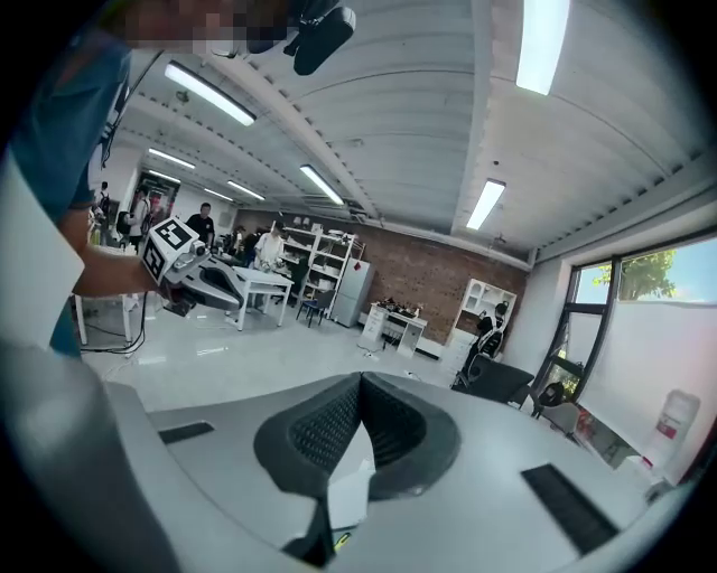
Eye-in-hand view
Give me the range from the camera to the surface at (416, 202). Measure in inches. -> 135.2
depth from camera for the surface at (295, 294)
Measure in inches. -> 198.1
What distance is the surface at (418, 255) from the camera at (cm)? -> 457.5
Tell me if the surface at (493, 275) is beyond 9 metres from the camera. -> No
